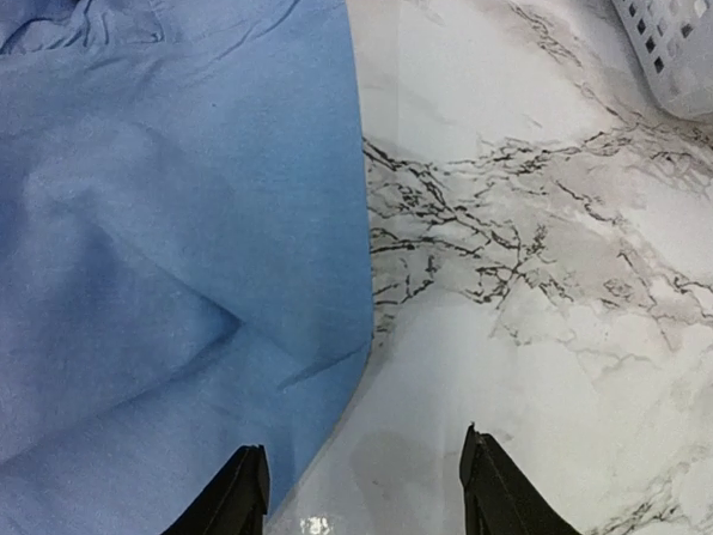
* **pixel (656,217) depth:** 14.1cm
* **pixel (294,389) observed depth:** 12.8cm
* **pixel (686,363) z-depth:** 13.3cm
